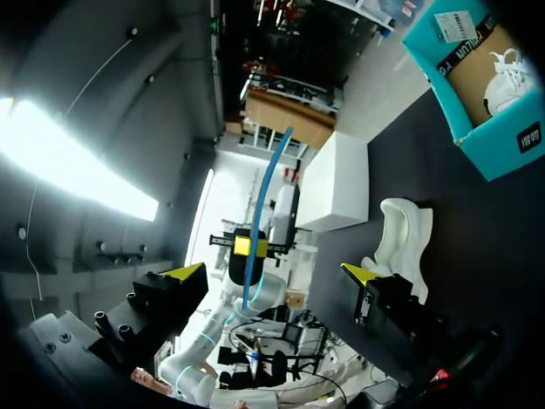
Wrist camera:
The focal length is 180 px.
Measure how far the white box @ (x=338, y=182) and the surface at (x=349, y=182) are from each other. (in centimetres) My estimate is 4.1 centimetres.
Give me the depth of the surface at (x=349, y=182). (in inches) About 21.6 inches from the camera.
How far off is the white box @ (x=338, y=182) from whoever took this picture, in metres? 0.540 metres.
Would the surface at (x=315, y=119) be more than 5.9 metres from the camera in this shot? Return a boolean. false
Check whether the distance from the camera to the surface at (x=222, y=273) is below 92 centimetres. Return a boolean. false
